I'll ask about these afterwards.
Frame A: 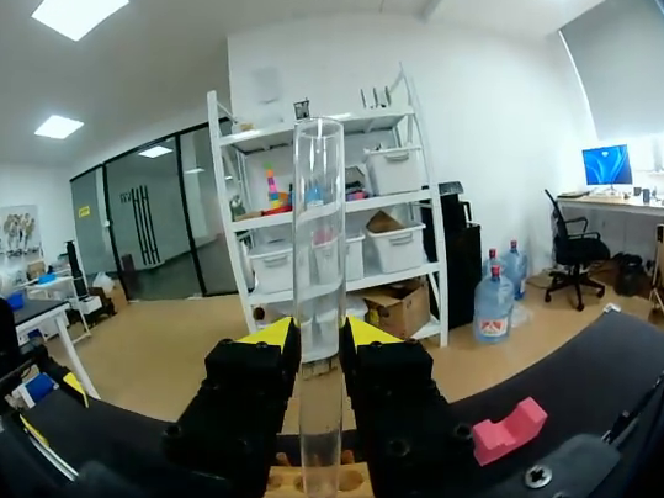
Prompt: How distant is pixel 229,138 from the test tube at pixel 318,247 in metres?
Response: 1.40

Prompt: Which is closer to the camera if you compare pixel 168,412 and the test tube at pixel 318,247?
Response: test tube at pixel 318,247

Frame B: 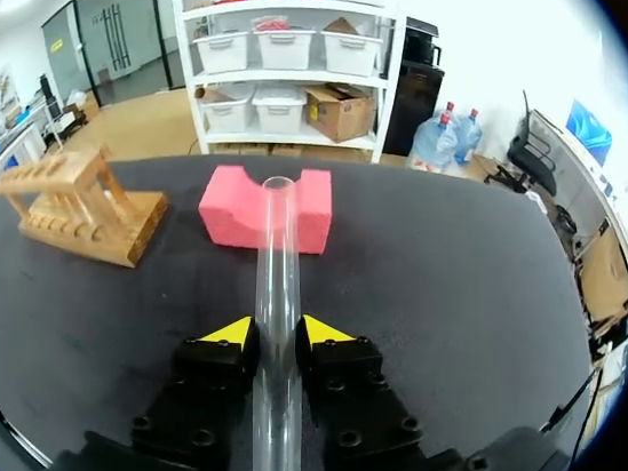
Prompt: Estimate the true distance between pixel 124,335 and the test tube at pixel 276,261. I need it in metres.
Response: 0.12

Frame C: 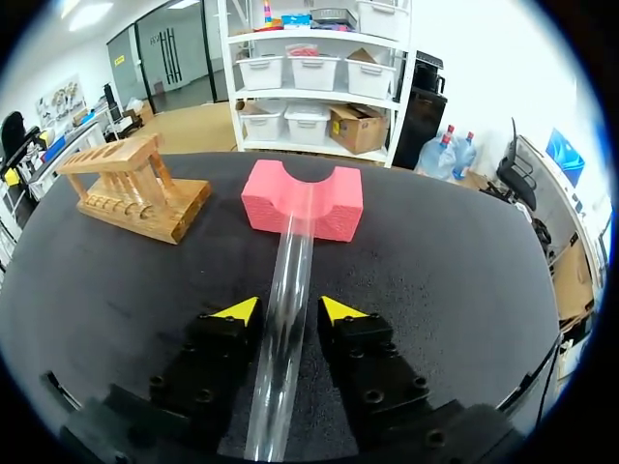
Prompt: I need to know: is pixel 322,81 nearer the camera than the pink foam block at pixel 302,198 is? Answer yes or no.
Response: no

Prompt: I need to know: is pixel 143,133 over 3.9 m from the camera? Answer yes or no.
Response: no

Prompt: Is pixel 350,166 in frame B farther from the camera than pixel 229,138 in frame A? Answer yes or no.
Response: no

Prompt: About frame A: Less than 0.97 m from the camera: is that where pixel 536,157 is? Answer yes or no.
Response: no

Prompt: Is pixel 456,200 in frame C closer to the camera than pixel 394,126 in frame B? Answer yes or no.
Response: yes

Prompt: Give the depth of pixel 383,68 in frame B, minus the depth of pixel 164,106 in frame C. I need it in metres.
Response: -1.64

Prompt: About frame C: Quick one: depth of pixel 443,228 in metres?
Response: 0.16

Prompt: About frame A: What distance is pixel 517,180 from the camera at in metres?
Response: 1.79

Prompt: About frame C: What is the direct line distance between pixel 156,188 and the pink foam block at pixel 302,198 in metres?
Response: 0.11

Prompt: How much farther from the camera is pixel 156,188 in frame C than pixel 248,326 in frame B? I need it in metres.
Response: 0.03

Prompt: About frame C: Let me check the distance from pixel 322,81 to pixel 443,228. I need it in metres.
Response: 1.21

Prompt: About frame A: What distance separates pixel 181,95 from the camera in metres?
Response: 2.43

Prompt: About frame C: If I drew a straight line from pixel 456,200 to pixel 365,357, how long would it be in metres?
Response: 0.23

